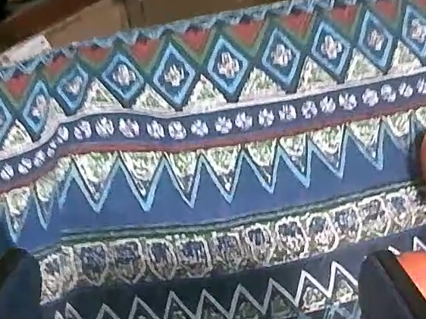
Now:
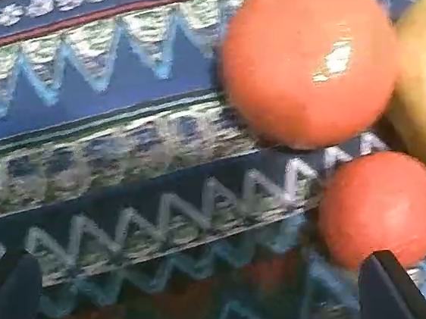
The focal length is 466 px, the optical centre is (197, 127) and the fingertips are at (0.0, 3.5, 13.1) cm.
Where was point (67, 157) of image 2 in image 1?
[321, 223]
